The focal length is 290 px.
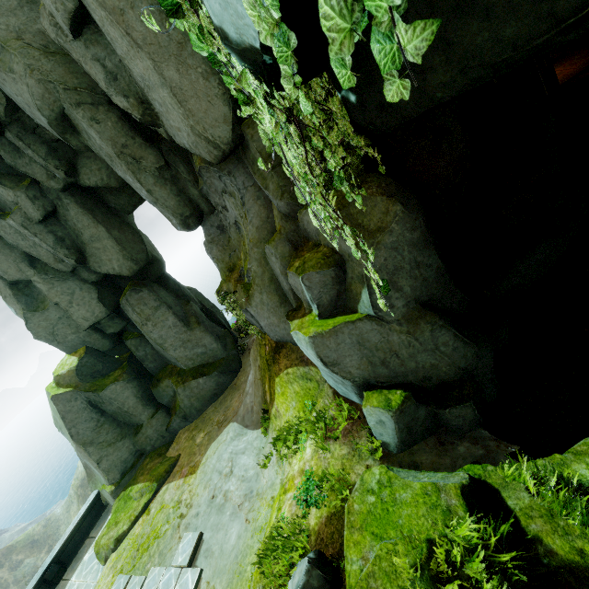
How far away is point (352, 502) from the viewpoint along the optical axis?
16.9 feet

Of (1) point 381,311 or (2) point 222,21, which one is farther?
(1) point 381,311

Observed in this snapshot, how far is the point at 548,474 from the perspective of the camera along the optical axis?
4332 millimetres

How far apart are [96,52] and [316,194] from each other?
7.67 meters

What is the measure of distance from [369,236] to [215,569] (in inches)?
354

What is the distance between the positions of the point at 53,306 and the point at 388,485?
16.3 metres

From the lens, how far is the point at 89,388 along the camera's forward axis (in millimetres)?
14500

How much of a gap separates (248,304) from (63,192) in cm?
950

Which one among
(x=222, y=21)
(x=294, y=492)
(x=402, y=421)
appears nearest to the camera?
(x=222, y=21)

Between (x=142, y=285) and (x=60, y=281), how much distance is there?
349cm

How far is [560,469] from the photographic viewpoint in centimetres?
429

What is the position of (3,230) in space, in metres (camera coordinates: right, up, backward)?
(-12.32, 2.70, -12.45)

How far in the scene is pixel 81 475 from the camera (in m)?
40.0

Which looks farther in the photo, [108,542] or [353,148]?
[108,542]

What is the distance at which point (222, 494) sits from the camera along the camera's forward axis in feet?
30.9

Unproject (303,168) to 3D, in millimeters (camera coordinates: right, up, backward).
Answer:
(84, 1201, -2814)

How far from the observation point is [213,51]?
2418 millimetres

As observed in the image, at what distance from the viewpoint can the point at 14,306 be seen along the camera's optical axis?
1404 cm

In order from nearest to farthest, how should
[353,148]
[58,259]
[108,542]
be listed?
[353,148], [108,542], [58,259]

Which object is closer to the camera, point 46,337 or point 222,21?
point 222,21

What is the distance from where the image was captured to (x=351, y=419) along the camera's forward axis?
6.92 meters

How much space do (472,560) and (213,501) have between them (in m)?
8.35

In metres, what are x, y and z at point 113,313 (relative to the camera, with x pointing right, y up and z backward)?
(-9.38, -0.98, -15.27)
